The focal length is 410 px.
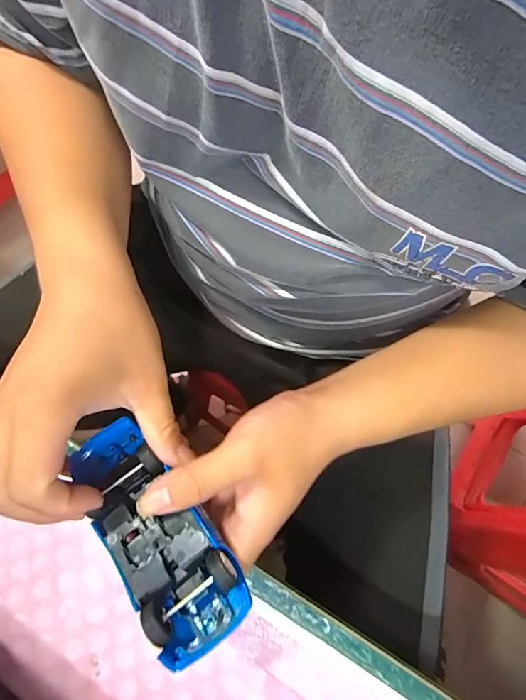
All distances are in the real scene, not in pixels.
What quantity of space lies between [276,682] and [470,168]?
1.060 feet

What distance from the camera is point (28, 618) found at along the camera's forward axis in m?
0.27

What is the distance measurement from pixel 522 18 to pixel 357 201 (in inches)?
3.99

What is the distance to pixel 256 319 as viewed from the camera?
37.4 cm

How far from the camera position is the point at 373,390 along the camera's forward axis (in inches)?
10.42

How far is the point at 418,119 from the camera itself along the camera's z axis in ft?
0.59

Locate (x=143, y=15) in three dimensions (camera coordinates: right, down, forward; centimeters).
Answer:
(-5.9, -16.6, 20.2)

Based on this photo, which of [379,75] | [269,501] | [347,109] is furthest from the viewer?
[269,501]

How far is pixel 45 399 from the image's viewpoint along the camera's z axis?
0.628 ft

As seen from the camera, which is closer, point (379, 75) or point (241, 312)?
point (379, 75)

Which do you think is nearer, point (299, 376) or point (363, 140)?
point (363, 140)

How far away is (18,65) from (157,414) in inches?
10.42

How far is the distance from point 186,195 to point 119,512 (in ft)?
0.74

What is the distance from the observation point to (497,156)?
17.8 cm

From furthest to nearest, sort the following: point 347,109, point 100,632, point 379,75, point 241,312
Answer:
point 241,312, point 100,632, point 347,109, point 379,75

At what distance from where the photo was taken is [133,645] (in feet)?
0.88

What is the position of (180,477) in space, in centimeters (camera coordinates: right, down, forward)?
(-4.4, 6.8, 21.6)

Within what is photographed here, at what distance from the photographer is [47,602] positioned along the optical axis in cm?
27.4

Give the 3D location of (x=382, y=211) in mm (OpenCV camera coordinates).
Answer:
(66, -76, 224)

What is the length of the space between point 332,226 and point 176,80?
0.12 metres

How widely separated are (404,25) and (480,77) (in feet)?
0.12

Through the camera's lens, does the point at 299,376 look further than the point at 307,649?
Yes

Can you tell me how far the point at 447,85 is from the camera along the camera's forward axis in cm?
16.8
